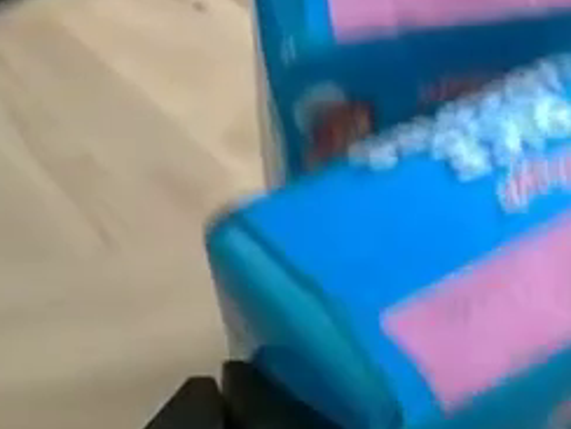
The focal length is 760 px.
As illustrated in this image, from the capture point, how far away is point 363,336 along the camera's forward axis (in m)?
0.086

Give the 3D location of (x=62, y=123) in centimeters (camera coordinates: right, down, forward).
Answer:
(-12.3, -5.1, 41.3)

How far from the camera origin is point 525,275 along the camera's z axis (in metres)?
0.093

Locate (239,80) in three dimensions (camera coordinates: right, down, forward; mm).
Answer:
(-26, -72, 427)

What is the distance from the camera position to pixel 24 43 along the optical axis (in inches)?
18.97

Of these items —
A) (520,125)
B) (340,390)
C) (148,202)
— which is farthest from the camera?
(148,202)

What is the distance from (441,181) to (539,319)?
0.85 inches

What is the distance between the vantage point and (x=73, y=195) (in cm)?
36.5

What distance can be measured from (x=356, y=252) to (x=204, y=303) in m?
0.168

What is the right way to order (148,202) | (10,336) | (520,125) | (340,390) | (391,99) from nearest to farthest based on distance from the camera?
(340,390)
(520,125)
(391,99)
(10,336)
(148,202)

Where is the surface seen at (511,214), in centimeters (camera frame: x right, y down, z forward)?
(2.6, 0.0, 9.8)

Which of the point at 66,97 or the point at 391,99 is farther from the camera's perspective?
the point at 66,97

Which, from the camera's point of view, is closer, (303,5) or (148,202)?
(303,5)

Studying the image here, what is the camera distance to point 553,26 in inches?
5.21

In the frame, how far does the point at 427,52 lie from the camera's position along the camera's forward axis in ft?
0.419

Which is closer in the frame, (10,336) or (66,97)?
(10,336)

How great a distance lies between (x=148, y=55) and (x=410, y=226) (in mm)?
385

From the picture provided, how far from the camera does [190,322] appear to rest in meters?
0.251

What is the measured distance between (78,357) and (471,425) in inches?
7.17

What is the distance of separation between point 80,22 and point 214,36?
97mm

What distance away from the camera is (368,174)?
0.103m

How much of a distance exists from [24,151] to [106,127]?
0.150 feet

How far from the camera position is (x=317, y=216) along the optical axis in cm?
9.8
